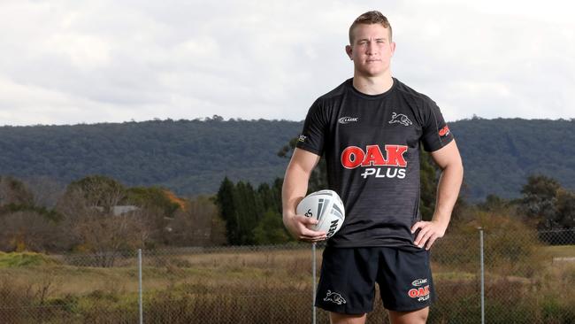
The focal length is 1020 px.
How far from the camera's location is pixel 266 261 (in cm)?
1858

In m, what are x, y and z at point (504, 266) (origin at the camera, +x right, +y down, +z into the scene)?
(4.01, 1.92, 18.94)

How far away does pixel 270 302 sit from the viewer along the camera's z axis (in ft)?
50.2

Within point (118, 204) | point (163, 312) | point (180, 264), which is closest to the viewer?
point (163, 312)

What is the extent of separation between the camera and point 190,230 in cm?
4900

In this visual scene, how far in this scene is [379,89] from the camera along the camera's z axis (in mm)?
5016

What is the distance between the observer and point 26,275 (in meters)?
19.7

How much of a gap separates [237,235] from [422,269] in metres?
40.8

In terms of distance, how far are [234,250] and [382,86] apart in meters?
15.2

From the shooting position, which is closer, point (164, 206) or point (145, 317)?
point (145, 317)

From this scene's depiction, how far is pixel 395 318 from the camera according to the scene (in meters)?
5.12

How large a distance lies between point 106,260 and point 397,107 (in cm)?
1921

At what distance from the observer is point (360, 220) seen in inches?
194

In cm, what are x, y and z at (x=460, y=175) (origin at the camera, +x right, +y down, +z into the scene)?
(87, 7, 517)

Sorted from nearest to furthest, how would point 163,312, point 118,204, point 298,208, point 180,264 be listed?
point 298,208
point 163,312
point 180,264
point 118,204

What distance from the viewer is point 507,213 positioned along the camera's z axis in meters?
27.2

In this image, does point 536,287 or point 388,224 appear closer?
point 388,224

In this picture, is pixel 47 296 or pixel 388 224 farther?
pixel 47 296

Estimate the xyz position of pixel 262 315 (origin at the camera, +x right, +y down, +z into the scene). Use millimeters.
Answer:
(-375, 2282, 15234)

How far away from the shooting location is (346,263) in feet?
16.5

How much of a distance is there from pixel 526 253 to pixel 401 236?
15.2 m

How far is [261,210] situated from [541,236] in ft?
84.4

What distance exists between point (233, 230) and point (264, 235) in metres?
7.58
